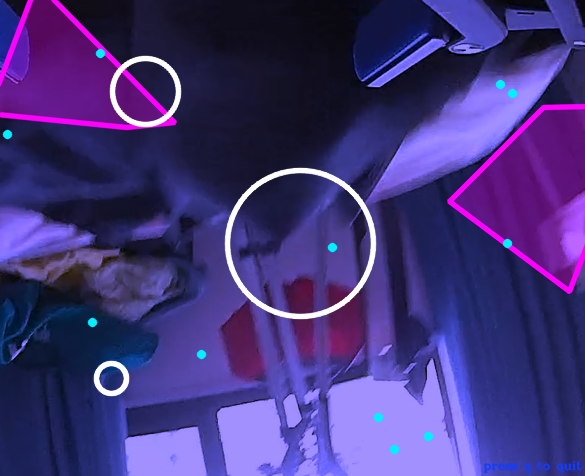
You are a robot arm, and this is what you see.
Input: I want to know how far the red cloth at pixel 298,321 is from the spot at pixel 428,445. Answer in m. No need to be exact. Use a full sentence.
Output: The distance of the red cloth at pixel 298,321 from the spot at pixel 428,445 is about 0.9 meters.
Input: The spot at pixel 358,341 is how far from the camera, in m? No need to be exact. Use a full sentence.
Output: The spot at pixel 358,341 appears at a camera distance of 1.4 meters.
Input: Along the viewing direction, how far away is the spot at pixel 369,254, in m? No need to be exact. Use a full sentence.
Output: The spot at pixel 369,254 appears at a camera distance of 1.3 meters.
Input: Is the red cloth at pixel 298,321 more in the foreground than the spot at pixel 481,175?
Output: Yes.
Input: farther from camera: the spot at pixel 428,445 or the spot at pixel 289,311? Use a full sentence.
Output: In this photo, of the spot at pixel 428,445 and the spot at pixel 289,311, the more distant one is the spot at pixel 428,445.
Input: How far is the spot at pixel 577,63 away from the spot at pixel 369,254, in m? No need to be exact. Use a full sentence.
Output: The real-world distance between the spot at pixel 577,63 and the spot at pixel 369,254 is approximately 1.3 meters.
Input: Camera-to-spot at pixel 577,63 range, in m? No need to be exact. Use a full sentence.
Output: The spot at pixel 577,63 is at a depth of 1.9 meters.
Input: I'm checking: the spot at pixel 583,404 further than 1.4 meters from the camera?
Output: Yes.
